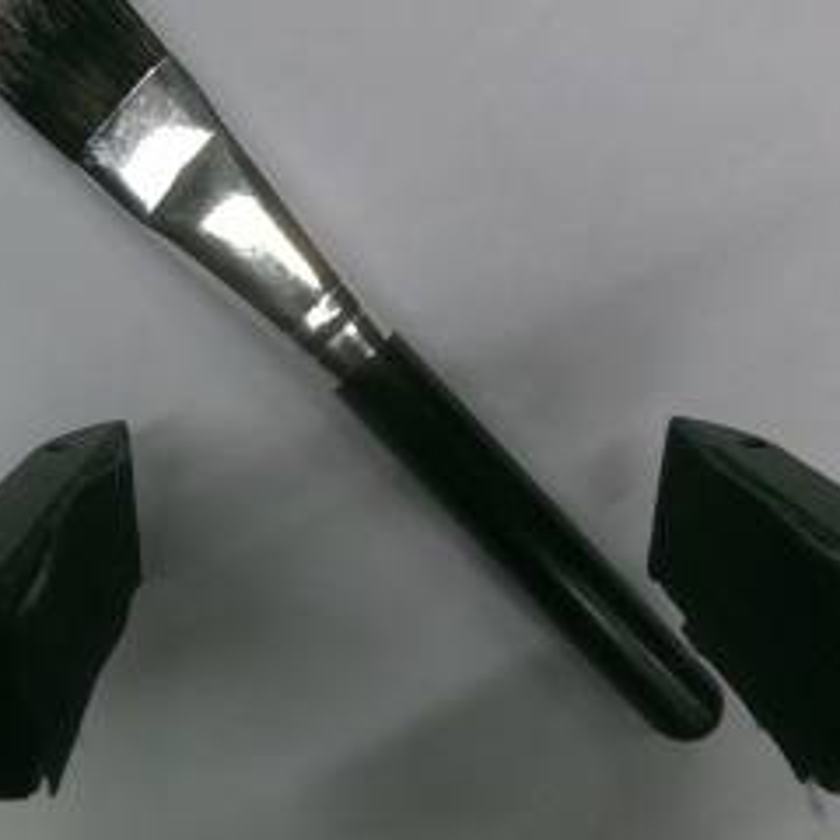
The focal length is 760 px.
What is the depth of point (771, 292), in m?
0.114
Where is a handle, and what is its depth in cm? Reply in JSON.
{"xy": [418, 418], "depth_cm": 10.4}
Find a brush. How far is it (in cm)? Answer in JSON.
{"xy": [71, 61], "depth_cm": 9.8}
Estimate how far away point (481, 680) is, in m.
0.119
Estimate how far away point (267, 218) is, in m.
0.102
